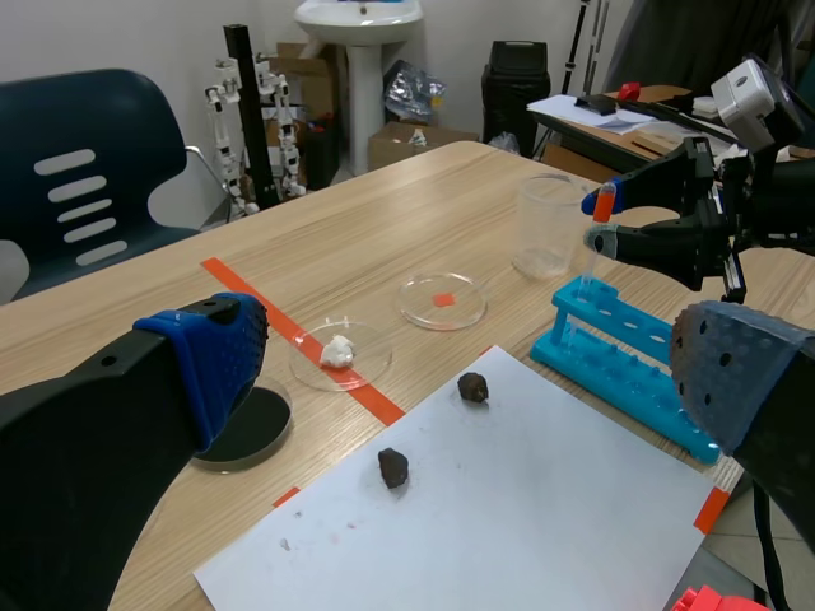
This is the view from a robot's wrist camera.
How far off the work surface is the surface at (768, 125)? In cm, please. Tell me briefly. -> It's 22.4 cm up.
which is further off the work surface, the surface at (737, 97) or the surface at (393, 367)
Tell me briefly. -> The surface at (737, 97) is higher.
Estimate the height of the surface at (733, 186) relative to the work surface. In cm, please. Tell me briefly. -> It's 17.7 cm up.
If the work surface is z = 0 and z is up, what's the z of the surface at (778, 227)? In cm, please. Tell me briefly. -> It's 16.0 cm up.
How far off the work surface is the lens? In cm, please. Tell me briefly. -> The camera is at 30.6 cm.
